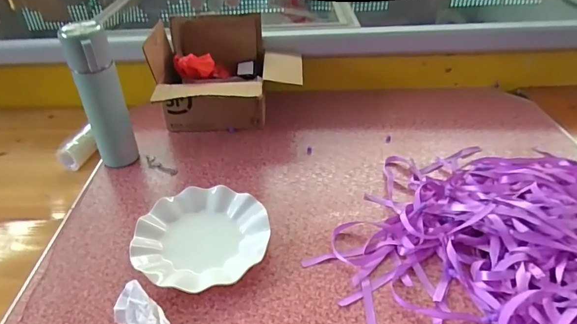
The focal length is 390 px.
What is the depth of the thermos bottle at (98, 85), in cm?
64.1
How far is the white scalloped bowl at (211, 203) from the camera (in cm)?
54.4
